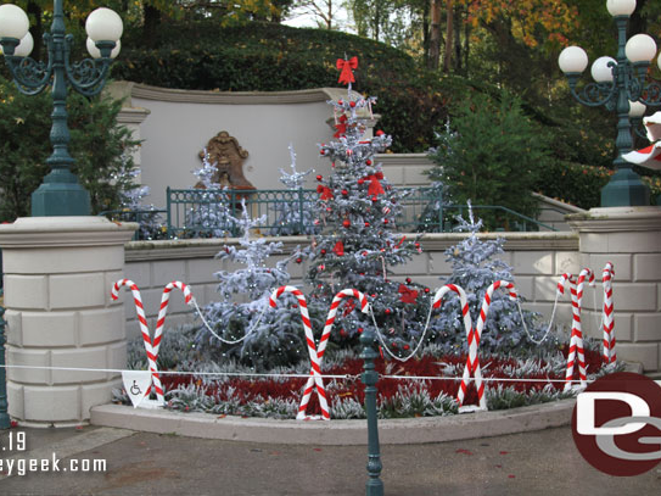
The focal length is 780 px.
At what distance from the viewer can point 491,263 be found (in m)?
10.4

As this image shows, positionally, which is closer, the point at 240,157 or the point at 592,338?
the point at 592,338

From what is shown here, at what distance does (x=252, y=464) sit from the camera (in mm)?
6557

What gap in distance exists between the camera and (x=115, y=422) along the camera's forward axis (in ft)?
25.8

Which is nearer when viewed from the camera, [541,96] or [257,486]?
[257,486]

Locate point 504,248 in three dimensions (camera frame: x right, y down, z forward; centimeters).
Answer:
(263, 0, 1189)

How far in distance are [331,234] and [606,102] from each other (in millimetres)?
4038

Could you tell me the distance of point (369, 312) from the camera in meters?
7.68

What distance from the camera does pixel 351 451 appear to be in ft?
22.8

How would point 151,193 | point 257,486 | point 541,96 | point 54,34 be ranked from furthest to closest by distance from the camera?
point 541,96 > point 151,193 > point 54,34 > point 257,486

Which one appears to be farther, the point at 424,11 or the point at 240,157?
the point at 424,11

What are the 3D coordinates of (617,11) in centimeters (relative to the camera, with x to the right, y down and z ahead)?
(373, -307, 1025)

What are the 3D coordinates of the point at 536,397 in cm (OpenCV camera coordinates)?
(206, 150, 790)

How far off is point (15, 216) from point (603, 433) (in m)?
9.85

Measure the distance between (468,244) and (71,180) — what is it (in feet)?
16.4

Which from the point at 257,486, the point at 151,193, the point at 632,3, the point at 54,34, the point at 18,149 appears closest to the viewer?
the point at 257,486

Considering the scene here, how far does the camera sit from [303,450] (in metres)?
6.98

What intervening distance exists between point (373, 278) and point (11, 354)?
429 centimetres

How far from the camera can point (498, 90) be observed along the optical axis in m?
22.0

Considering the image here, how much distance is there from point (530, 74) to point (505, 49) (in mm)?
1346

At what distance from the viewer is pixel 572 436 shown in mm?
7244

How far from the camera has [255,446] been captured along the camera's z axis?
7099mm

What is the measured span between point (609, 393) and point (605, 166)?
580 inches
